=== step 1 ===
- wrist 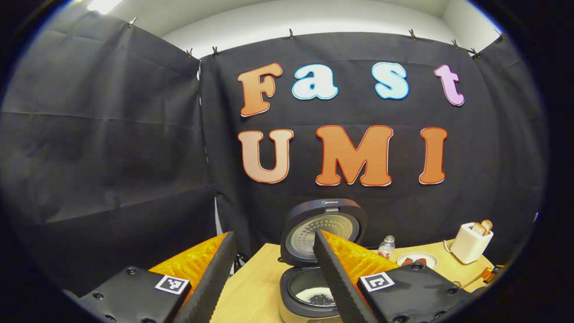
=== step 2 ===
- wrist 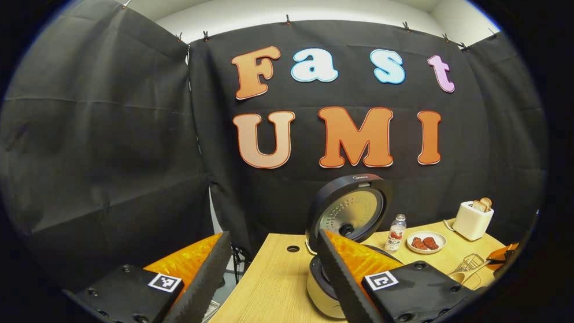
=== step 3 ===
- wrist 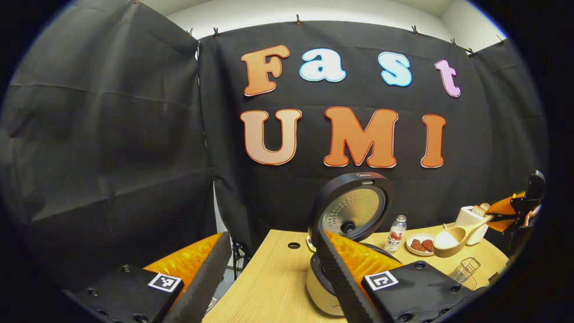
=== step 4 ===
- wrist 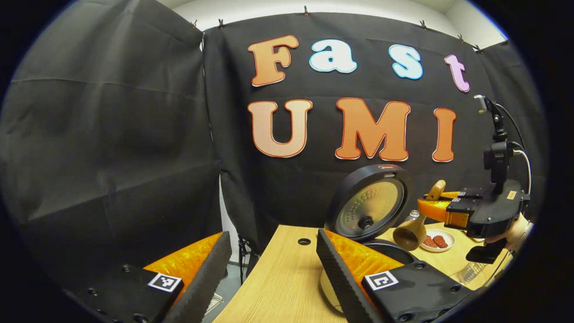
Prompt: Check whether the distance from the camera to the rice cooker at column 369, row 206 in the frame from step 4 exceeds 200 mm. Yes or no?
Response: yes

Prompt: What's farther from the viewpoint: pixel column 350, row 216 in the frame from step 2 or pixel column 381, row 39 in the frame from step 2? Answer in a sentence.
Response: Of the pair pixel column 350, row 216 in the frame from step 2 and pixel column 381, row 39 in the frame from step 2, the one farther out is pixel column 381, row 39 in the frame from step 2.

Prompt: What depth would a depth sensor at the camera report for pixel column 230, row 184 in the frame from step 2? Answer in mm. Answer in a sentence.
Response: Measured from the camera, pixel column 230, row 184 in the frame from step 2 is 1018 mm away.

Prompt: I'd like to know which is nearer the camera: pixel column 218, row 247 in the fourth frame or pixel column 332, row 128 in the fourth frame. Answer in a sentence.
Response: Pixel column 218, row 247 in the fourth frame and pixel column 332, row 128 in the fourth frame differ in depth, and the closer of them is pixel column 218, row 247 in the fourth frame.

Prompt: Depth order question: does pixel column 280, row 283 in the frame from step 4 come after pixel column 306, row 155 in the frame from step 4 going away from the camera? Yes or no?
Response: no

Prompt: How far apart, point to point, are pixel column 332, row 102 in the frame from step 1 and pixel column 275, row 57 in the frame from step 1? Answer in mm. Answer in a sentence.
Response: A straight line from pixel column 332, row 102 in the frame from step 1 to pixel column 275, row 57 in the frame from step 1 would be 462 mm long.

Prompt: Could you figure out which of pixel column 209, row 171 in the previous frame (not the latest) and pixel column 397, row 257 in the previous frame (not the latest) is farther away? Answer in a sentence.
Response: Of pixel column 209, row 171 in the previous frame (not the latest) and pixel column 397, row 257 in the previous frame (not the latest), the one sitting further away is pixel column 209, row 171 in the previous frame (not the latest).

